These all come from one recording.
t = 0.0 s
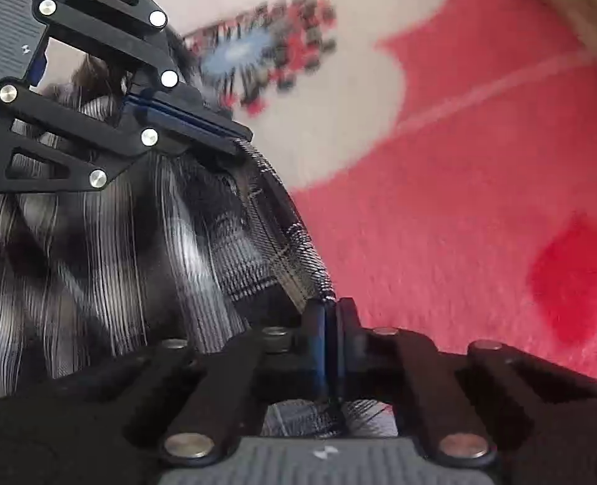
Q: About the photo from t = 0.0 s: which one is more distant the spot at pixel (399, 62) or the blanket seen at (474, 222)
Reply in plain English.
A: Of the pair the spot at pixel (399, 62) and the blanket seen at (474, 222), the one farther out is the spot at pixel (399, 62).
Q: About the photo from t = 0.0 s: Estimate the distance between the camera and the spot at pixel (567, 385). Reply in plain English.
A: The spot at pixel (567, 385) is at a depth of 74 mm.
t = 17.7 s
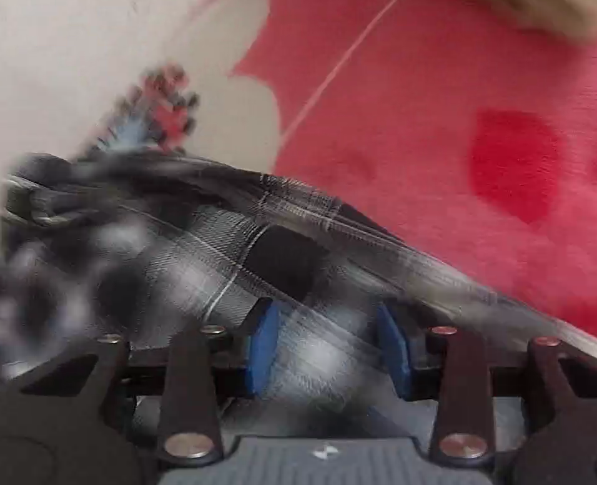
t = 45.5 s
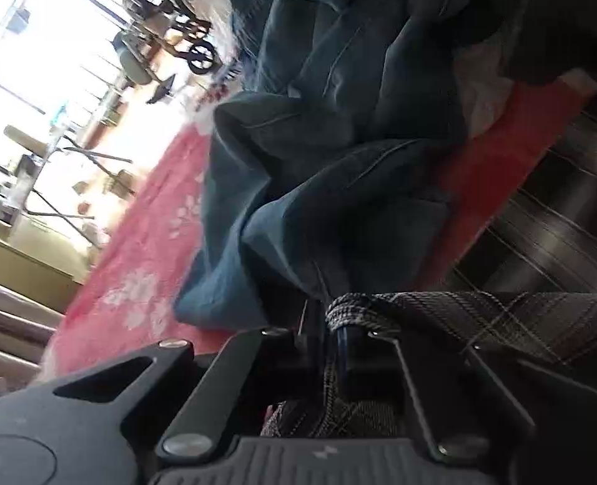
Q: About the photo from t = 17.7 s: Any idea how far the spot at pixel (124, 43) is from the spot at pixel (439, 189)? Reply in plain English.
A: Going straight from the spot at pixel (124, 43) to the spot at pixel (439, 189) covers 964 mm.
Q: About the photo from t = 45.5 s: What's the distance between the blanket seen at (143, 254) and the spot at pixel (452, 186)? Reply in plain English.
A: Straight-line distance, the blanket seen at (143, 254) to the spot at pixel (452, 186): 413 mm.
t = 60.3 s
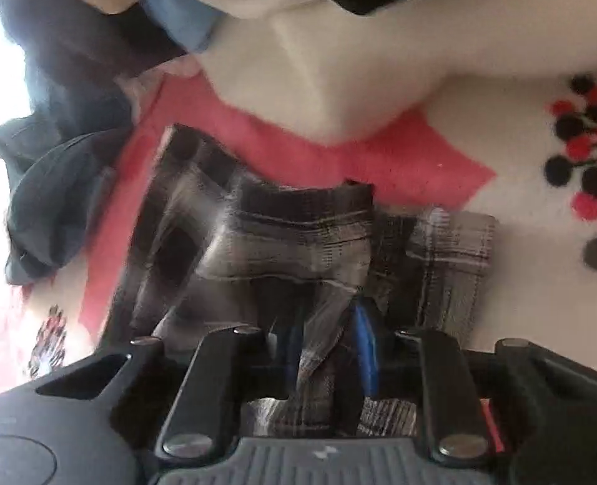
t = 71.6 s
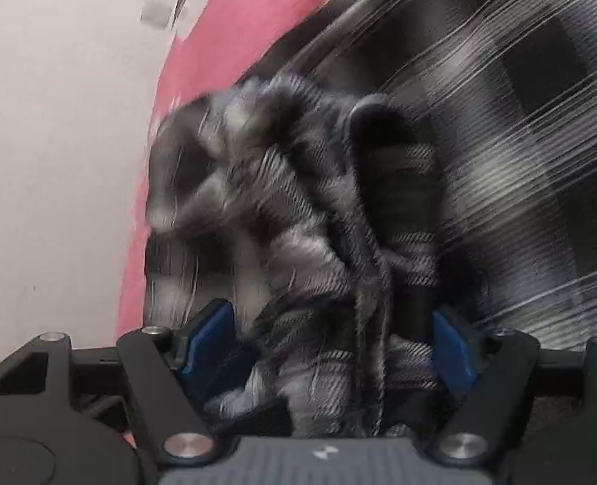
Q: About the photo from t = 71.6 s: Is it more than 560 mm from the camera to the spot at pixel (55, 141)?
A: Yes.
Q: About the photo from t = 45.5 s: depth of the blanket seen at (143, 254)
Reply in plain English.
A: Relative to the camera, the blanket seen at (143, 254) sits at a depth of 562 mm.
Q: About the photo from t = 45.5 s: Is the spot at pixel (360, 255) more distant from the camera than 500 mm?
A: No.
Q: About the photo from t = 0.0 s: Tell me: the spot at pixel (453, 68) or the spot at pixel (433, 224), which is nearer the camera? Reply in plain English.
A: The spot at pixel (453, 68) and the spot at pixel (433, 224) differ in depth, and the closer of them is the spot at pixel (433, 224).
